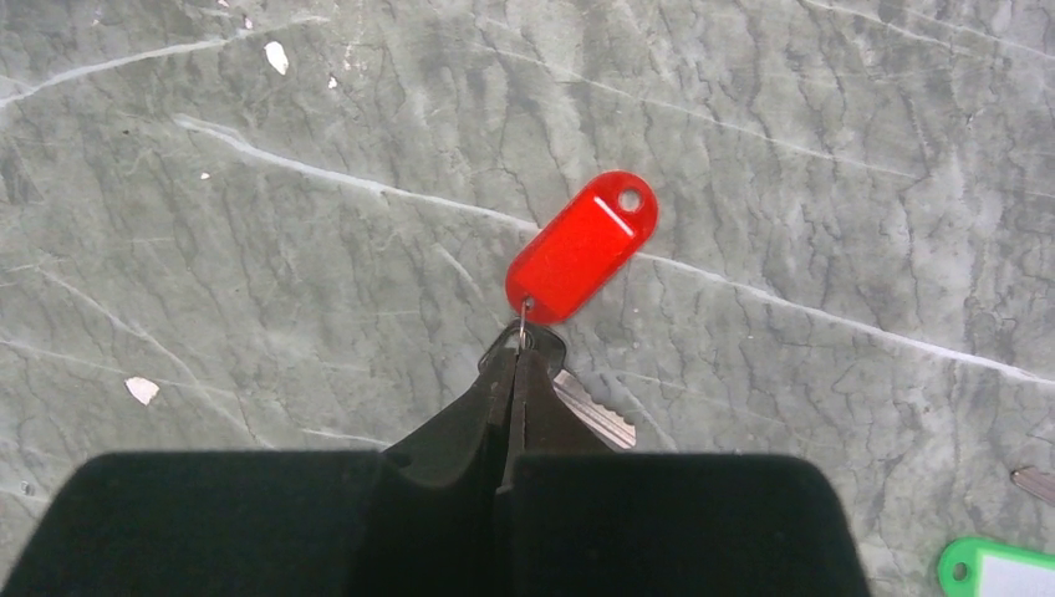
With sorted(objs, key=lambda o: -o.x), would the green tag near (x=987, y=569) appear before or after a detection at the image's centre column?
before
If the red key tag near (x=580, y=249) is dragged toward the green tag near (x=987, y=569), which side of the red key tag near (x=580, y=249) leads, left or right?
right
